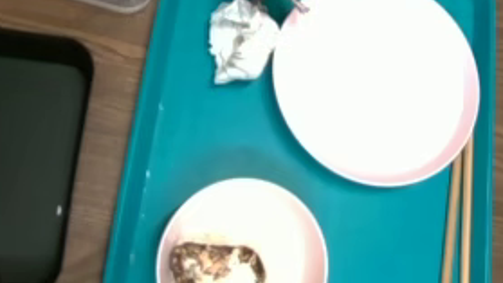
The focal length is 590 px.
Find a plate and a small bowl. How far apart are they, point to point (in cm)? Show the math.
Plate: at (375, 71), depth ≈ 51.9 cm
Small bowl: at (244, 211), depth ≈ 44.9 cm
Offset in the image plane ≈ 15.6 cm
Depth offset = 51.9 − 44.9 = 7.0 cm
Straight-line distance = √(offset in the image plane² + depth offset²) = √(15.6² + 7.0²) = 17.1 cm
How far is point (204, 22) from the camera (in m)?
0.50
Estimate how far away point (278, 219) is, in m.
0.45
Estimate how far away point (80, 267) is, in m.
0.43
